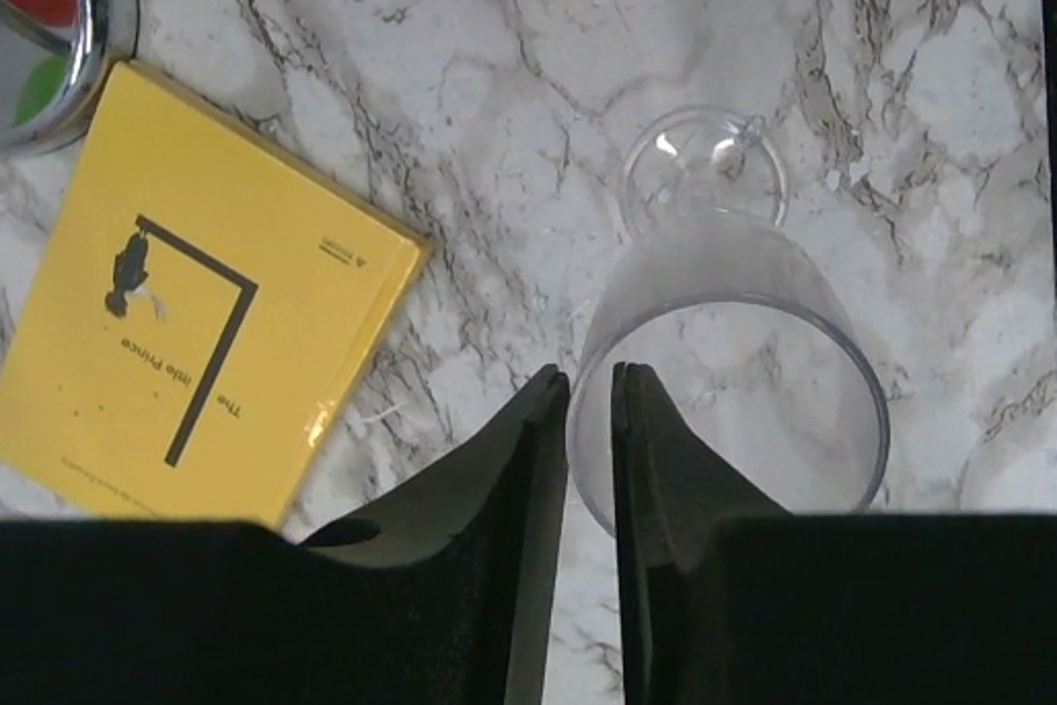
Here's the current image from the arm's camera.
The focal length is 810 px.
Question: 0.07 meters of clearance, enough for the yellow booklet at (214, 297)?
Answer: Nope.

Question: distance from camera to the yellow booklet at (214, 297), in m?
Answer: 0.35 meters.

